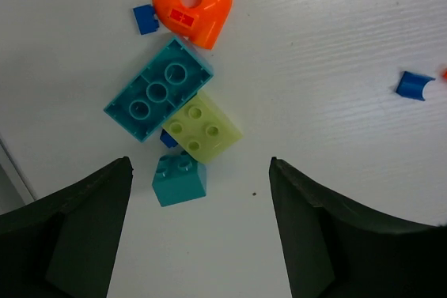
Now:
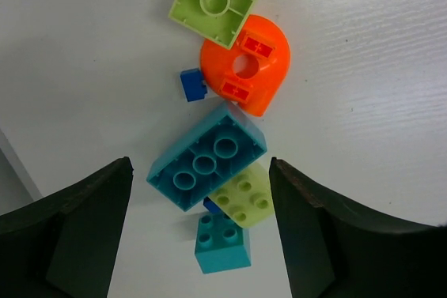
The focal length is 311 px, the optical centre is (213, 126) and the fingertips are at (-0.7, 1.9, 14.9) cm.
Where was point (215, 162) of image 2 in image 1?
[167, 89]
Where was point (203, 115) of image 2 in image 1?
[157, 49]
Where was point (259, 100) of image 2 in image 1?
[206, 32]
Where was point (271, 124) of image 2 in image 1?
[220, 59]
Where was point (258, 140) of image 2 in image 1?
[205, 65]
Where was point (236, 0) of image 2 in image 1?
out of view
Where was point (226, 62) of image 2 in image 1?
out of view
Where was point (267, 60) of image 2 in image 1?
out of view
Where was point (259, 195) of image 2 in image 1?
[210, 123]
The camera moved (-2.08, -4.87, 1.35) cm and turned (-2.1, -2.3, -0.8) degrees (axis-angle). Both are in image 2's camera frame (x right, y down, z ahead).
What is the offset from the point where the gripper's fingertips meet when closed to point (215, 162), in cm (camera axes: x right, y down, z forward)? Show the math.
In image 1: (167, 89)
Lens distortion: small
With the camera's turn undone = (167, 89) rotated by (2.1, 2.3, 0.8) degrees = (180, 77)
Parallax in y = 77 − 162 = -85 px
Pixels from centre = 77 − 126 = -49 px
Depth = (focal length × move down − pixels from centre × move ahead) / parallax = (311 × (-4.87) − (-49) × 1.35) / (-85) = (-1514.57 − (-66.15)) / (-85) = -1448.42 / (-85) = 17.0 cm
Right of the camera = (x − centre x) × depth / focal length = (215 − 213) × 17.0 / 311 = 0.1 cm
Down from the camera = (y − centre y) × depth / focal length = (162 − 126) × 17.0 / 311 = 2.0 cm
From the fingertips = (right, down, depth) − fingertips = (0.1, 2.0, 17.0) − (-0.7, 1.9, 14.9) = (0.8, 0.1, 2.1) cm
If I closed now, would that point be between the fingertips? maybe
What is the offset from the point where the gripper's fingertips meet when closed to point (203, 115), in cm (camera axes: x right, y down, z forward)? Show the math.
In image 1: (157, 49)
Lens distortion: small
With the camera's turn undone = (157, 49) rotated by (2.1, 2.3, 0.8) degrees = (170, 37)
Parallax in y = 37 − 115 = -78 px
Pixels from centre = 37 − 126 = -89 px
Depth = (focal length × move down − pixels from centre × move ahead) / parallax = (311 × (-4.87) − (-89) × 1.35) / (-78) = (-1514.57 − (-120.15)) / (-78) = -1394.42 / (-78) = 17.9 cm
Right of the camera = (x − centre x) × depth / focal length = (203 − 213) × 17.9 / 311 = -0.6 cm
Down from the camera = (y − centre y) × depth / focal length = (115 − 126) × 17.9 / 311 = -0.6 cm
From the fingertips = (right, down, depth) − fingertips = (-0.6, -0.6, 17.9) − (-0.7, 1.9, 14.9) = (0.1, -2.5, 3.0) cm
If I closed now, would that point be between the fingertips? no
